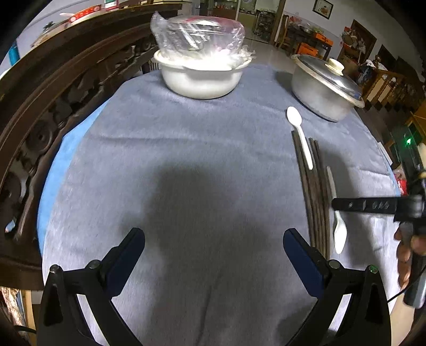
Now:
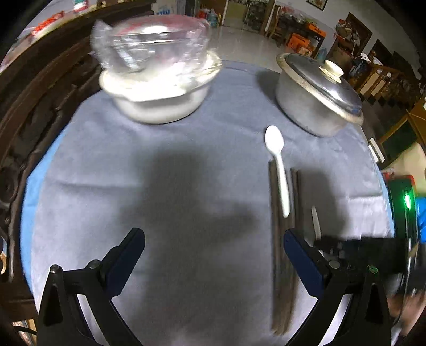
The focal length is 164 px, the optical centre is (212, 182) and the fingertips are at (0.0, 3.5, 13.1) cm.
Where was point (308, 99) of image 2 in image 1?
[318, 87]
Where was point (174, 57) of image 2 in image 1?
[222, 45]
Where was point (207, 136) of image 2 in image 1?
[242, 110]
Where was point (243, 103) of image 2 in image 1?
[266, 91]
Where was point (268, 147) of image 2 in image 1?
[290, 121]
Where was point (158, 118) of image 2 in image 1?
[204, 92]
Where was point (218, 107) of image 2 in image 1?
[247, 92]
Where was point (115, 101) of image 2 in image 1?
[167, 75]
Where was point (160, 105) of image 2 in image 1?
[208, 79]
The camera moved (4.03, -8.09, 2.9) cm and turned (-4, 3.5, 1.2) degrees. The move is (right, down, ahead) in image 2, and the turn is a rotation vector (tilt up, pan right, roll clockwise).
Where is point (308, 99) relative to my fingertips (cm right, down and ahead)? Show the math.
Same point in image 1: (318, 87)
Lens distortion: too large to triangulate
Estimated depth ~ 21.5 cm
Right of the camera ~ 16.3 cm
Down from the camera ~ -14.0 cm
From the fingertips = (right, down, depth) - fingertips = (16.3, -14.0, 21.5) - (0.0, 3.5, 13.1) = (16.3, -17.5, 8.4) cm
Would closing now pinch that exact spot? no
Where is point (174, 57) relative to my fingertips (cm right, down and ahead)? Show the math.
Same point in image 1: (222, 45)
Lens distortion: too large to triangulate
Estimated depth ~ 13.7 cm
Right of the camera ~ -4.2 cm
Down from the camera ~ -13.7 cm
From the fingertips = (right, down, depth) - fingertips = (-4.2, -13.7, 13.7) - (0.0, 3.5, 13.1) = (-4.2, -17.2, 0.6) cm
Would closing now pinch that exact spot? no
